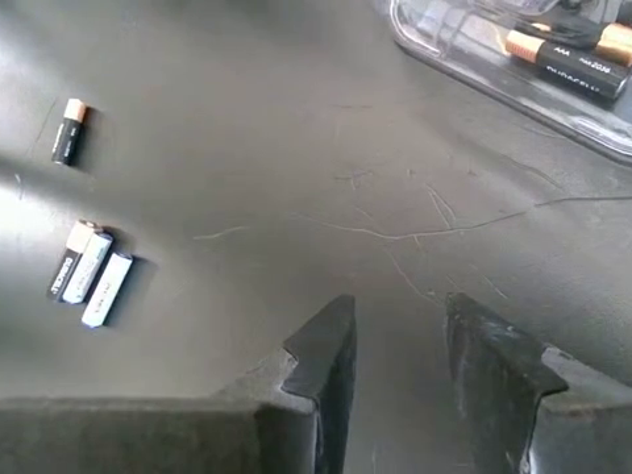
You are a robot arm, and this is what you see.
<question>Report fingertip-to-silvery-white battery at (119, 263) range.
[A] 41.5 cm
[B] 27.6 cm
[C] 18.3 cm</question>
<answer>[C]</answer>
